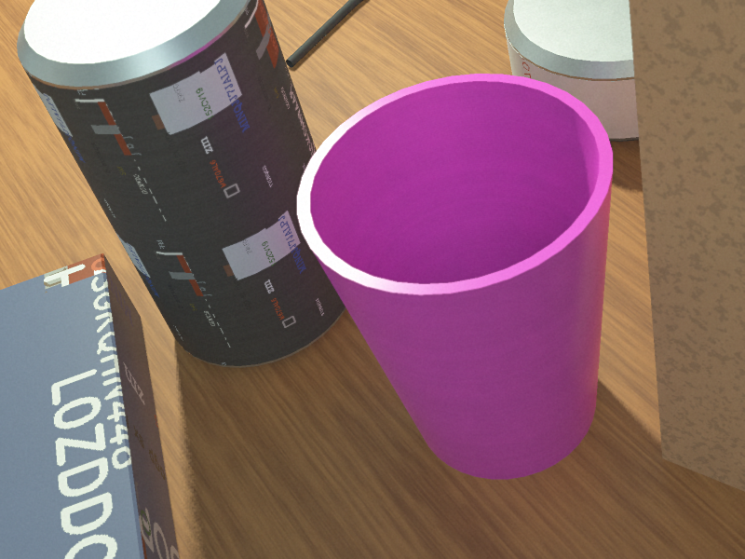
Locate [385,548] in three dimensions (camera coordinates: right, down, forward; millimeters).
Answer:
(3, 73, 305)

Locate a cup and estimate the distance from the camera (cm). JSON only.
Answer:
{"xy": [465, 217], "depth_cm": 31.3}

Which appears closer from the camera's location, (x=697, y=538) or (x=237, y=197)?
(x=697, y=538)

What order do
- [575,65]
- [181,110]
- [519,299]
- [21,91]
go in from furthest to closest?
[21,91], [575,65], [181,110], [519,299]

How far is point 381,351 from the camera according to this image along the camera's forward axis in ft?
0.904

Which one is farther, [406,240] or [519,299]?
[406,240]

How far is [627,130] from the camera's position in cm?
38.3

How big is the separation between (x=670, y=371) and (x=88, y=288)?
0.596 ft

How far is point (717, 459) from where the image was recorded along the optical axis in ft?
0.947

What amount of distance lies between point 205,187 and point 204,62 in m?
0.037

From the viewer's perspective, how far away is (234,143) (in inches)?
11.68

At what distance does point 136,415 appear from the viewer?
327 millimetres

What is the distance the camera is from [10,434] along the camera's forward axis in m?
0.318

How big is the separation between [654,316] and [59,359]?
6.94 inches

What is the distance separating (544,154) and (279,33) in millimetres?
229

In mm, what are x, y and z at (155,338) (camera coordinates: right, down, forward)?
(-73, 20, 379)

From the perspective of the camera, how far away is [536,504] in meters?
0.303

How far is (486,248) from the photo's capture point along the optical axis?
32.0 centimetres
